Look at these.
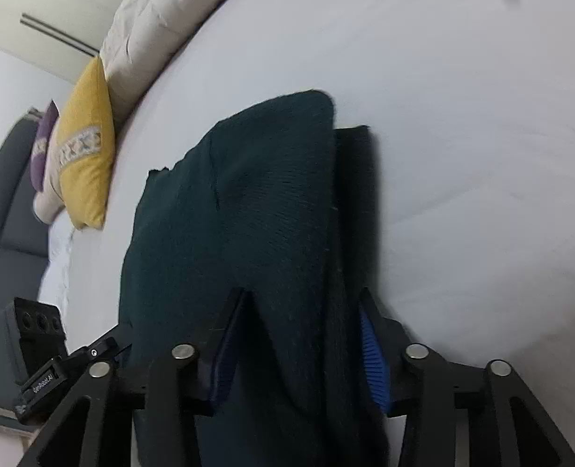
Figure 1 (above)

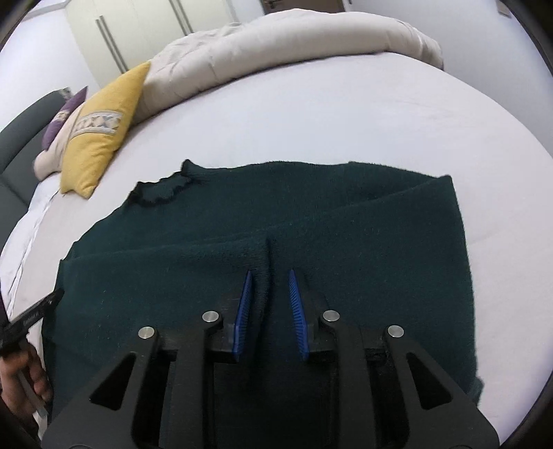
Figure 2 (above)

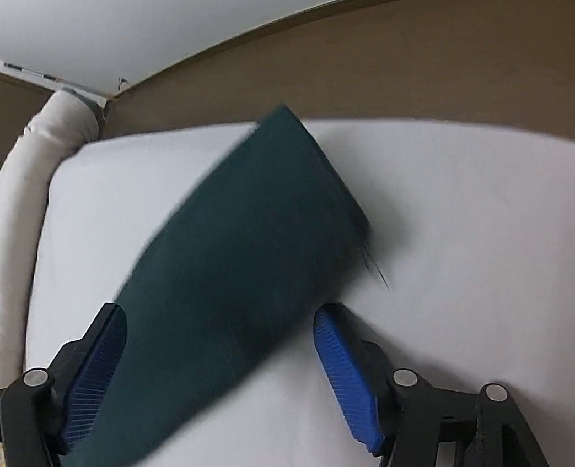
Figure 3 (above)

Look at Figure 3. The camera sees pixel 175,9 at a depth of 105.3 centimetres.
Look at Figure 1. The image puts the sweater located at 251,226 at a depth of 13.3 centimetres.
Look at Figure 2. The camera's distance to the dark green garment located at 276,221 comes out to 16.2 centimetres.
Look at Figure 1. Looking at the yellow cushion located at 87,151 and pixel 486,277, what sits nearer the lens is pixel 486,277.
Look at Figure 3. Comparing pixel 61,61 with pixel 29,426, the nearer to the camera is pixel 29,426.
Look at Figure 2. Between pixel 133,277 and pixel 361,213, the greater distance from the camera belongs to pixel 133,277.
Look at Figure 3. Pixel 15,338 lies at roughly 65.7 centimetres from the camera.
